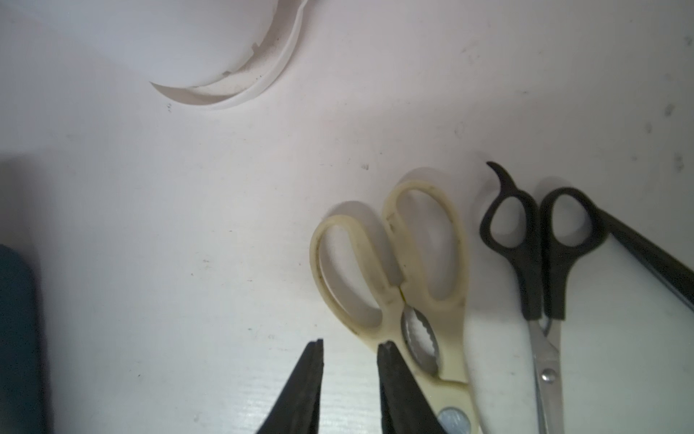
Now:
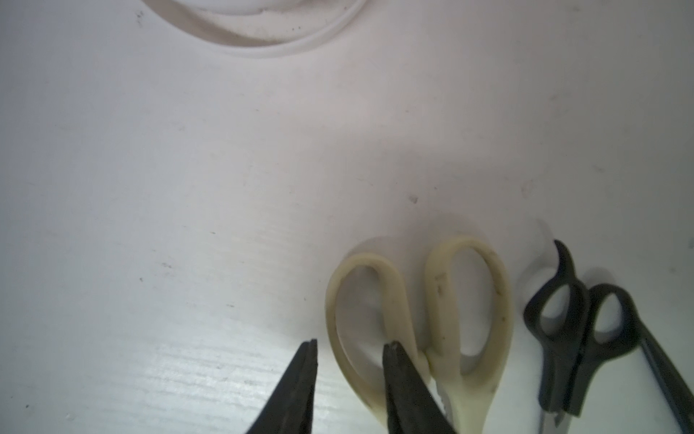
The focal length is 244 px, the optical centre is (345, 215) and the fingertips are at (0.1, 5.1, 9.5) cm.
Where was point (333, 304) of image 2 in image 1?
[315, 259]
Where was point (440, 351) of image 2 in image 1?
[405, 278]
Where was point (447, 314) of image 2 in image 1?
[403, 245]
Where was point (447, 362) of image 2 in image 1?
[413, 286]
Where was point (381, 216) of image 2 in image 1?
[342, 186]
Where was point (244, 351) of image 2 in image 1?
[265, 314]
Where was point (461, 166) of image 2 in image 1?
[397, 130]
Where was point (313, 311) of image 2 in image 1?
[306, 271]
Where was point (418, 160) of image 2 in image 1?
[362, 136]
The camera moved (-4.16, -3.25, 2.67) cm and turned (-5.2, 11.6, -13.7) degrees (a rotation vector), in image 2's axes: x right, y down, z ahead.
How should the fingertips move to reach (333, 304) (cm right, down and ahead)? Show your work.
Match in image 1: (315, 259)
Lens distortion: small
Corrected for the turn = (315, 259) rotated by (5.2, -11.6, 13.7) degrees = (256, 224)
Parallax in y = 224 − 304 = -80 px
Pixels from centre = 224 − 215 = 9 px
Depth = (focal length × move down − pixels from centre × move ahead) ÷ parallax = (244 × (-3.25) − 9 × 2.67) ÷ (-80) = (-793 − 24.03) ÷ (-80) = -817.03 ÷ (-80) = 10.2 cm
Right of the camera ≈ -0.5 cm
Down from the camera ≈ 3.5 cm
Offset = (right, down, depth) − fingertips = (-0.5, 3.5, 10.2) − (0.1, 5.1, 9.5) = (-0.6, -1.6, 0.7) cm
If I closed now, would that point be between the fingertips? maybe
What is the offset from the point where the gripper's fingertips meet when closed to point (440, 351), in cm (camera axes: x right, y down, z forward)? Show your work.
Match in image 1: (405, 278)
Lens distortion: small
Corrected for the turn = (405, 278) rotated by (5.2, -11.6, 13.7) degrees = (341, 260)
Parallax in x = 341 − 440 = -99 px
Pixels from centre = 341 − 345 = -4 px
Depth = (focal length × move right − pixels from centre × move ahead) ÷ parallax = (244 × (-4.16) − (-4) × 2.67) ÷ (-99) = (-1015.04 − (-10.68)) ÷ (-99) = -1004.36 ÷ (-99) = 10.1 cm
Right of the camera ≈ 4.0 cm
Down from the camera ≈ 5.2 cm
Offset = (right, down, depth) − fingertips = (4.0, 5.2, 10.1) − (0.1, 5.1, 9.5) = (3.9, 0.1, 0.6) cm
If I closed now, would that point be between the fingertips? maybe
